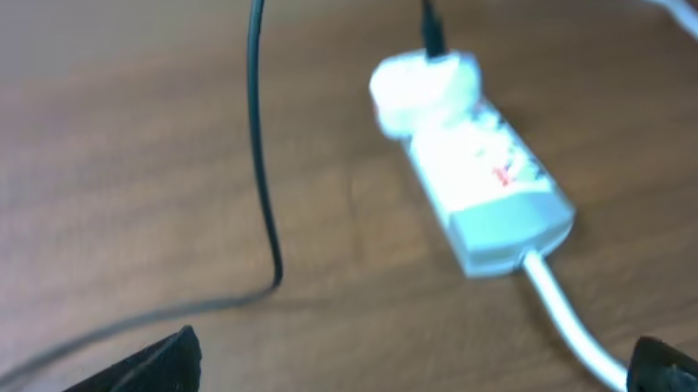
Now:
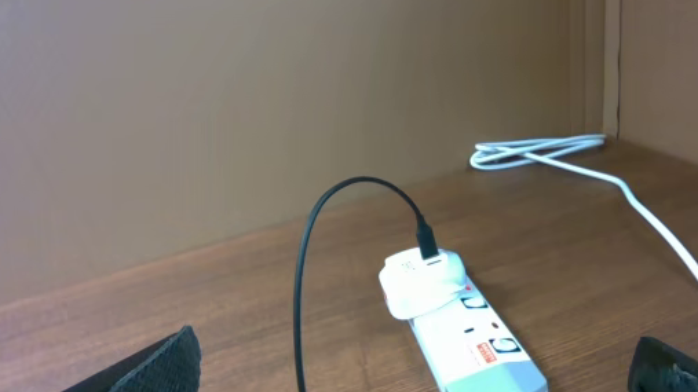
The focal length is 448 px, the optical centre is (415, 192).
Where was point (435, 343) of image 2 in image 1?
[437, 166]
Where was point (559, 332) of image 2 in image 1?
[586, 163]
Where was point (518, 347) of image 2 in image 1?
[539, 175]
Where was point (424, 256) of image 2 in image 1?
[430, 56]
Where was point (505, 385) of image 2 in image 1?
[522, 217]
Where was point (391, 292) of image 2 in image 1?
[384, 104]
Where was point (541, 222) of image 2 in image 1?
[568, 41]
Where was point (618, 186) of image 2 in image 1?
[665, 2]
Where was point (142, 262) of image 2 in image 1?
[85, 70]
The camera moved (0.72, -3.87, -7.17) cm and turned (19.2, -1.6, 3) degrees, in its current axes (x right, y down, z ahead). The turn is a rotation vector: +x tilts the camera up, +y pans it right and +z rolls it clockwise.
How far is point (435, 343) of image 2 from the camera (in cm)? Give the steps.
In image 1: (437, 166)
Lens distortion: small
With the camera's turn undone = (437, 166) rotated by (-19.2, 1.6, -3) degrees = (453, 318)
Disparity in y = 318 − 343 = -25 px
Pixels from centre = 318 − 192 = 126 px
Depth = (focal length × move down − pixels from centre × move ahead) ÷ disparity = (448 × (-3.87) − 126 × (-7.17)) ÷ (-25) = (-1733.76 − (-903.42)) ÷ (-25) = -830.34 ÷ (-25) = 33.2 cm
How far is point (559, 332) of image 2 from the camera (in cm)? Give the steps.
In image 1: (586, 163)
Lens distortion: small
With the camera's turn undone = (586, 163) rotated by (-19.2, 1.6, -3) degrees = (609, 307)
Disparity in x = 609 − 559 = 50 px
Pixels from centre = 609 − 415 = 194 px
Depth = (focal length × move right − pixels from centre × move ahead) ÷ disparity = (448 × 0.72 − 194 × (-7.17)) ÷ 50 = (322.56 − (-1390.98)) ÷ 50 = 1713.54 ÷ 50 = 34.3 cm
